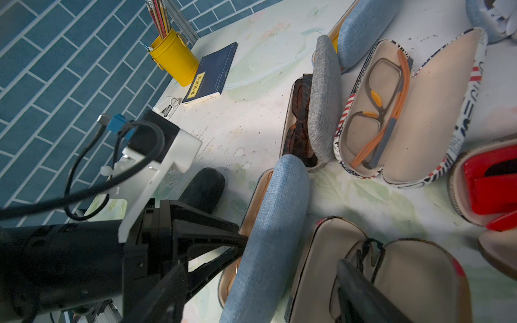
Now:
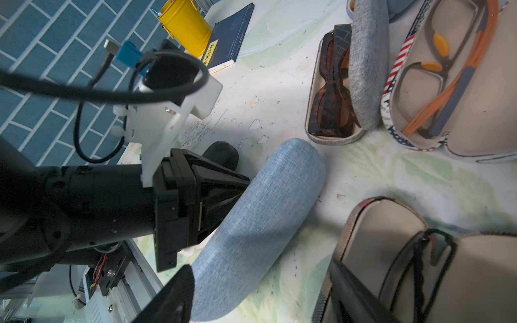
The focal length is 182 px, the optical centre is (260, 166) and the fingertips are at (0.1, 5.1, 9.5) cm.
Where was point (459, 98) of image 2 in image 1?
[388, 140]
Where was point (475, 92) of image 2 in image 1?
[399, 135]
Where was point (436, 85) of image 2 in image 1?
[376, 127]
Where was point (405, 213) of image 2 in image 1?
[351, 227]
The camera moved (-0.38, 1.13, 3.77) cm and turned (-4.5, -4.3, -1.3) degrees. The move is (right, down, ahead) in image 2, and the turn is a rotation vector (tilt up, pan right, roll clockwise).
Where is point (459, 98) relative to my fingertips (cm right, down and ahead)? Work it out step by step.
Same point in image 1: (388, 140)
Lens distortion: small
Without the rotation = (388, 140) rotated by (4.5, 4.3, 1.3) degrees = (412, 127)
Shift in x = 412 − 459 = -47 px
Pixels from centre = 412 − 260 = 152 px
Depth = (focal length × move right − pixels from centre × move ahead) / shift = (182 × (-0.38) − 152 × 3.77) / (-47) = (-69.16 − 573.04) / (-47) = -642.2 / (-47) = 13.7 cm
Right of the camera ≈ 15.1 cm
Down from the camera ≈ -4.9 cm
Offset = (right, down, depth) − fingertips = (15.1, -4.9, 13.7) − (0.1, 5.1, 9.5) = (15.0, -10.0, 4.2) cm
Between the fingers? no
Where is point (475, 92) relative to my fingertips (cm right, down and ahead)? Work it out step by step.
Same point in image 1: (399, 135)
Lens distortion: small
Without the rotation = (399, 135) rotated by (4.5, 4.3, 1.3) degrees = (426, 121)
Shift in x = 426 − 475 = -49 px
Pixels from centre = 426 − 260 = 166 px
Depth = (focal length × move right − pixels from centre × move ahead) / shift = (182 × (-0.38) − 166 × 3.77) / (-49) = (-69.16 − 625.82) / (-49) = -694.98 / (-49) = 14.2 cm
Right of the camera ≈ 16.9 cm
Down from the camera ≈ -5.5 cm
Offset = (right, down, depth) − fingertips = (16.9, -5.5, 14.2) − (0.1, 5.1, 9.5) = (16.8, -10.6, 4.7) cm
Between the fingers? no
